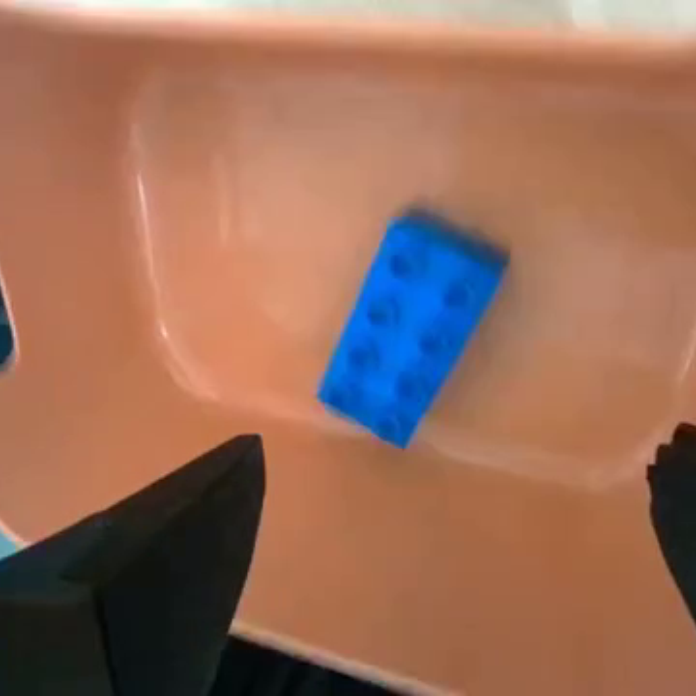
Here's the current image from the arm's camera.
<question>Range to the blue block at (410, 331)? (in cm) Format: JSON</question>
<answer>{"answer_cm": 16.3}</answer>
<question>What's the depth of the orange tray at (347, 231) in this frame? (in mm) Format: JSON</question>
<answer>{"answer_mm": 178}</answer>
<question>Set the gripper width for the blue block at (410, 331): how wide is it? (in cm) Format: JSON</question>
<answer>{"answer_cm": 3.1}</answer>
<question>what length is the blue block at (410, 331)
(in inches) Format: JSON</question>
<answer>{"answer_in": 2.4}</answer>
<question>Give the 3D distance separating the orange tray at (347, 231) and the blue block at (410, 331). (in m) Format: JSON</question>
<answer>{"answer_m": 0.037}</answer>
